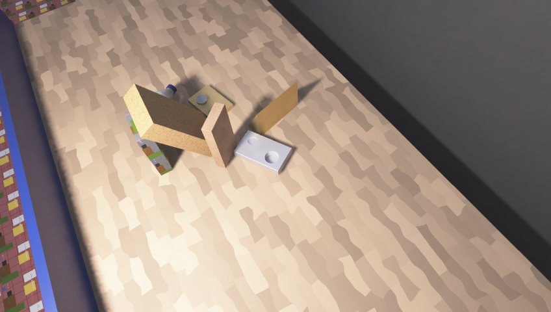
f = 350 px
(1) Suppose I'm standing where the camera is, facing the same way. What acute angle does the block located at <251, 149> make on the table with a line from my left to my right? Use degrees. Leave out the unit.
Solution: 29
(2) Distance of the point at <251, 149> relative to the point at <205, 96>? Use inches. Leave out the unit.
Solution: 9.7
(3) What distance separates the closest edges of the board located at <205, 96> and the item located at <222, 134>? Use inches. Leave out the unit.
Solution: 3.3
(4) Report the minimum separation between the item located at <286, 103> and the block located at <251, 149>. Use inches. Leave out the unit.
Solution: 0.4
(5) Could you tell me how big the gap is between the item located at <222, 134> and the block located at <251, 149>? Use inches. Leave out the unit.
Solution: 0.4
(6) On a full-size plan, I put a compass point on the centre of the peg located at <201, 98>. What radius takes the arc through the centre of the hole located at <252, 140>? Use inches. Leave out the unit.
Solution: 9.0
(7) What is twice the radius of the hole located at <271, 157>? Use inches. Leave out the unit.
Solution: 1.5
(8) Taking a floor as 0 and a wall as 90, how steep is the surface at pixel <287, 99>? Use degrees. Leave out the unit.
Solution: 90
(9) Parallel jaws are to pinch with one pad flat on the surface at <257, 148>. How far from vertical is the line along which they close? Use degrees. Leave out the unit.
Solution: 1
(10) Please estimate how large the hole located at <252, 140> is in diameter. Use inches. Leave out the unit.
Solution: 1.1
